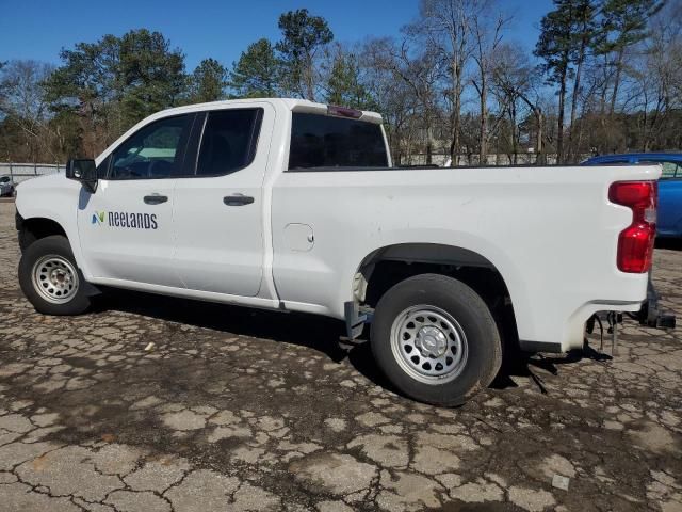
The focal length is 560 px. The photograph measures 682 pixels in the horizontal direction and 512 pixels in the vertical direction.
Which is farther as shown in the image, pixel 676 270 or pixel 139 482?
pixel 676 270

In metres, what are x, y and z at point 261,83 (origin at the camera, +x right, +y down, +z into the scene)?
(-6.64, -14.40, 46.75)

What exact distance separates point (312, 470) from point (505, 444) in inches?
43.6

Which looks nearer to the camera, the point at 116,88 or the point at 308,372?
the point at 308,372

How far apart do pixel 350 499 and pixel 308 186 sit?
79.0 inches

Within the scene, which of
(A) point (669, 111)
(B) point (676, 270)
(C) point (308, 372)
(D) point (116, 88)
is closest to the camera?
(C) point (308, 372)

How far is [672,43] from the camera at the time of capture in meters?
35.8

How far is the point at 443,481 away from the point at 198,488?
1214 mm

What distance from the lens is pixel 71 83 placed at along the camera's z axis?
2299 inches

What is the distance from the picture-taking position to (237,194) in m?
4.10

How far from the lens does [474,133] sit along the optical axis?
4375 centimetres

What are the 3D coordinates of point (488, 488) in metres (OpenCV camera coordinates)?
(0.72, 1.14, 2.74)

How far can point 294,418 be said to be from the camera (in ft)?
11.4

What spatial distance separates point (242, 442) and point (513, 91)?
1636 inches

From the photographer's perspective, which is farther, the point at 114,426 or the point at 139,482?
the point at 114,426

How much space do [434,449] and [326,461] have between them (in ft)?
1.99

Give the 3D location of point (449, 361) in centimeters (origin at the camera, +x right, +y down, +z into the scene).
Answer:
(69, 67, 355)

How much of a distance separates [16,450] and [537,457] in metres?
2.84

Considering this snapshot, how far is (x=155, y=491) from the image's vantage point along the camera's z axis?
107 inches

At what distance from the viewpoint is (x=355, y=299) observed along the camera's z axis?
3826 mm

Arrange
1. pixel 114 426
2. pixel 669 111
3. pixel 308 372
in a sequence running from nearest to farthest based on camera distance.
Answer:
1. pixel 114 426
2. pixel 308 372
3. pixel 669 111

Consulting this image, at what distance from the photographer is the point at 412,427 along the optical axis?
336cm

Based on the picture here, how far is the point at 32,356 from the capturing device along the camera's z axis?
4512 millimetres
